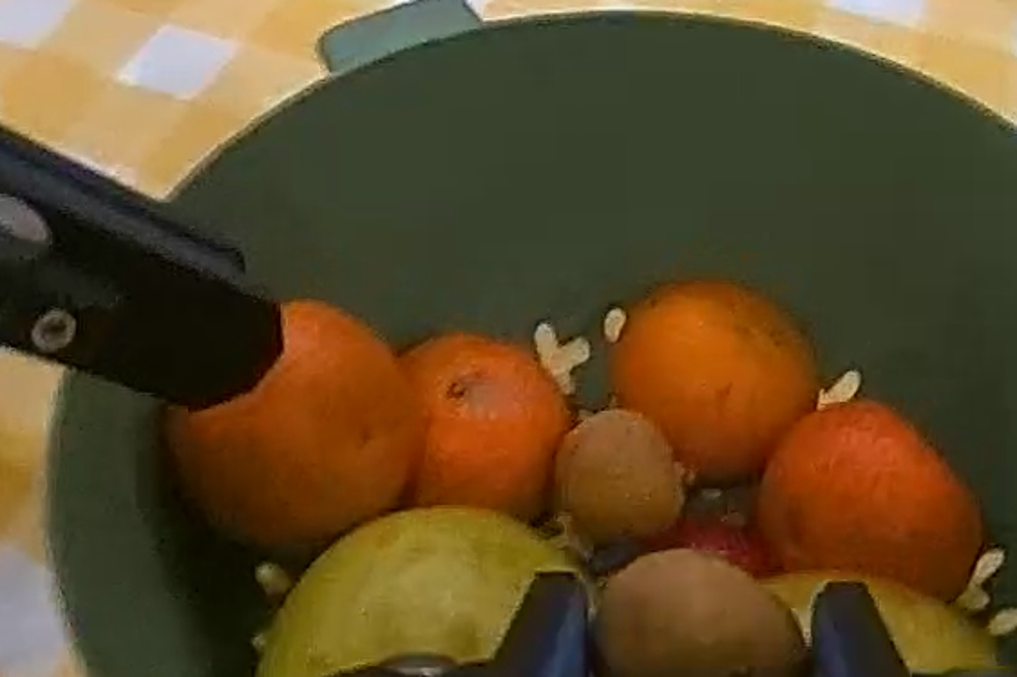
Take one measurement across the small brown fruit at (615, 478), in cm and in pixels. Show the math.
Actual size ≈ 2.5 cm
Edges: (555, 482), (683, 475)
Size in the image = √((683 - 555)² + (482 - 475)²) = 128 px
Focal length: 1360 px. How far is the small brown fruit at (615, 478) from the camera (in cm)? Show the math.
Depth = focal length · actual size / size in the image = 1360 · 2.5 / 128 = 26.6 cm
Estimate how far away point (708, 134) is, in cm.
28.5
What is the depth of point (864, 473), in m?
0.252
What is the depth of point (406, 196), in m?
0.273
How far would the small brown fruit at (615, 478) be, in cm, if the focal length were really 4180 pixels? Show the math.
Depth = focal length · actual size / size in the image = 4180 · 2.5 / 128 = 81.6 cm
